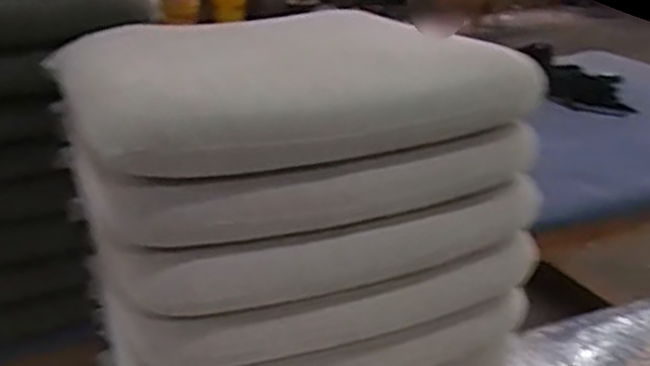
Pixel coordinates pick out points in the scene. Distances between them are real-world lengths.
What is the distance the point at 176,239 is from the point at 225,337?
0.326 feet

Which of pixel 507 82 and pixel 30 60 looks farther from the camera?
pixel 30 60

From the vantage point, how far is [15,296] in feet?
3.669

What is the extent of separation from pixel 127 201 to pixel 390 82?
0.849ft

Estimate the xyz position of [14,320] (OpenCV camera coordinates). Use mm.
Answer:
(-492, 217, 1151)

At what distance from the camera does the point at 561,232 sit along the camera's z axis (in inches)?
66.18

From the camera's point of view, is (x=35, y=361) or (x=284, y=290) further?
(x=35, y=361)

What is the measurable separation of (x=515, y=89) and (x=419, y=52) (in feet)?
0.333

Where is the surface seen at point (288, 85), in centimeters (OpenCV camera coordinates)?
(-3.2, -8.6, 64.9)

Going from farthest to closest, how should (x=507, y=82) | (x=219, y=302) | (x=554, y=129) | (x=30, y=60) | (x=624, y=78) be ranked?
(x=624, y=78) → (x=554, y=129) → (x=30, y=60) → (x=507, y=82) → (x=219, y=302)

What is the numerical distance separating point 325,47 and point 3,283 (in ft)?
2.184

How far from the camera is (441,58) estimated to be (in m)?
0.710

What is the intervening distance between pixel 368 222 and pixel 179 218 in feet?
0.562

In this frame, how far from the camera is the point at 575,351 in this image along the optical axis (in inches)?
53.57

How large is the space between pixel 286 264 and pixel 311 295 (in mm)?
44

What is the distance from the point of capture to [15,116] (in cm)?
99.1

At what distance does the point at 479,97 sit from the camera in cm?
67.8

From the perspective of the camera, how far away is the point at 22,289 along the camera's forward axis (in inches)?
44.06

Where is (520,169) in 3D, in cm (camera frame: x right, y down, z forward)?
(19.7, -1.4, 74.1)

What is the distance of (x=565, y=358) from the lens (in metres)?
1.344

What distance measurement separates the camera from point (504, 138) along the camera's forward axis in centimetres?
70.5

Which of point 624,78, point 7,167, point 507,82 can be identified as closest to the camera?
point 507,82

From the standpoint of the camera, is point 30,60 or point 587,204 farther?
point 587,204
